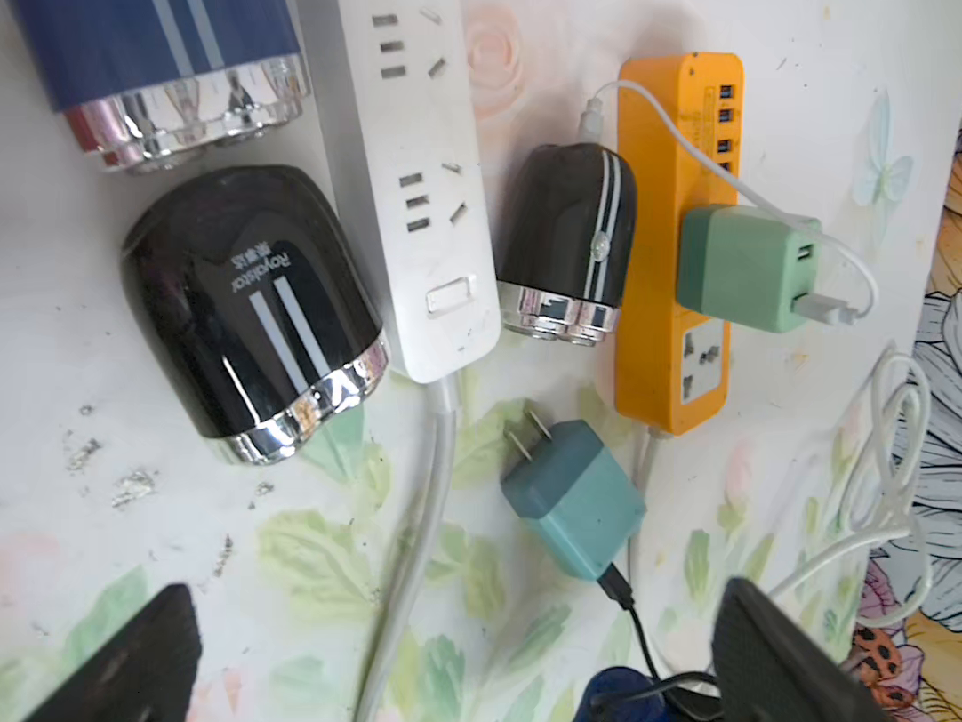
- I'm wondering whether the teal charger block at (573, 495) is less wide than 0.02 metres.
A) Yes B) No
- B
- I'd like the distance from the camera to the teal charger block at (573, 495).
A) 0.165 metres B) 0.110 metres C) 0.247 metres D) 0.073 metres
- C
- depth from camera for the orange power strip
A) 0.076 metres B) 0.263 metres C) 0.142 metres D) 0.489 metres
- B
